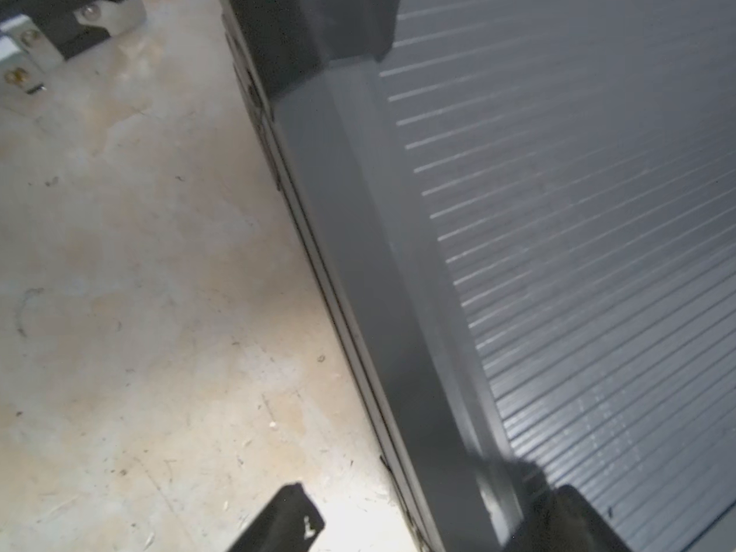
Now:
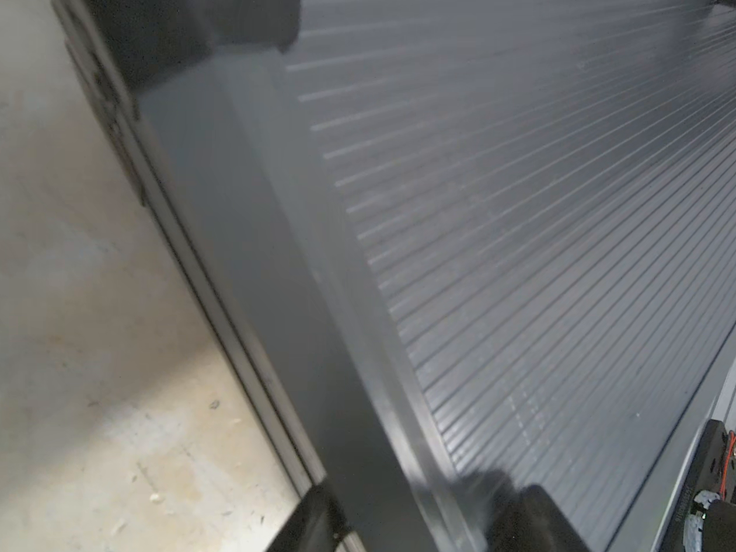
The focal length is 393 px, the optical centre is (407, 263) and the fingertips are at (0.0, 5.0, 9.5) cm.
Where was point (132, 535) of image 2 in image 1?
[255, 451]
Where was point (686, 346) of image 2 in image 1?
out of view
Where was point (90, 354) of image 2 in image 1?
[236, 305]
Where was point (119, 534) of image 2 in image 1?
[246, 447]
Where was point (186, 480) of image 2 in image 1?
[296, 416]
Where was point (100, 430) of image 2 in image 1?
[238, 365]
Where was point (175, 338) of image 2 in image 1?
[296, 299]
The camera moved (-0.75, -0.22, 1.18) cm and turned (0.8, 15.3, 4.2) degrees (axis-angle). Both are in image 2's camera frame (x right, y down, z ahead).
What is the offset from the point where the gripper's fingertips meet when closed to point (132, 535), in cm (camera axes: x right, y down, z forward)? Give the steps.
Same point in image 1: (255, 451)
Lens distortion: small
Without the rotation = (255, 451) rotated by (-0.8, -15.3, -4.2) degrees = (133, 504)
Disparity in y = 504 - 535 = -31 px
Pixels from centre = 504 - 263 = 241 px
Depth = (focal length * move down - pixels from centre * move ahead) / disparity = (393 * (-0.22) - 241 * 1.18) / (-31) = (-86.46 - 284.38) / (-31) = -370.84 / (-31) = 12.0 cm
Right of the camera ~ -8.5 cm
Down from the camera ~ 7.8 cm
From the fingertips = (right, down, depth) - fingertips = (-8.5, 7.8, 12.0) - (0.0, 5.0, 9.5) = (-8.5, 2.8, 2.5) cm
Would closing now pinch that exact spot? no
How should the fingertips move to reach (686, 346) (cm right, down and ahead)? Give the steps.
Same point in image 1: out of view, so can't triangulate
Depth by eye ~ 14.1 cm
Right of the camera ~ 10.0 cm
Down from the camera ~ 2.8 cm
From the fingertips = (right, down, depth) - fingertips = (10.0, 2.8, 14.1) - (0.0, 5.0, 9.5) = (10.0, -2.2, 4.6) cm
Would closing now pinch that exact spot? no
